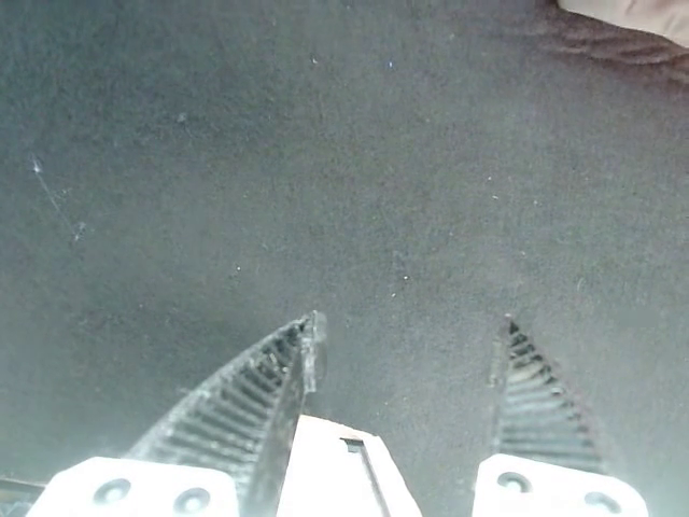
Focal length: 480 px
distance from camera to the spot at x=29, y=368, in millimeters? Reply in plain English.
The z-distance from the camera to the spot at x=29, y=368 is 235 millimeters.
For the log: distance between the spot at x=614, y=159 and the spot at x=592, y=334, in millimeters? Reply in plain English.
A straight line from the spot at x=614, y=159 to the spot at x=592, y=334 would be 88 millimeters long.
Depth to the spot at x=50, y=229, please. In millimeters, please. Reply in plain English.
The picture puts the spot at x=50, y=229 at a depth of 228 millimeters.
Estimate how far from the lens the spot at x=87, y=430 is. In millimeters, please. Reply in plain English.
The distance from the camera to the spot at x=87, y=430 is 239 millimeters.
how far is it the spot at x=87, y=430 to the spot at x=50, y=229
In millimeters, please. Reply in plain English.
The direct distance between the spot at x=87, y=430 and the spot at x=50, y=229 works out to 99 millimeters.
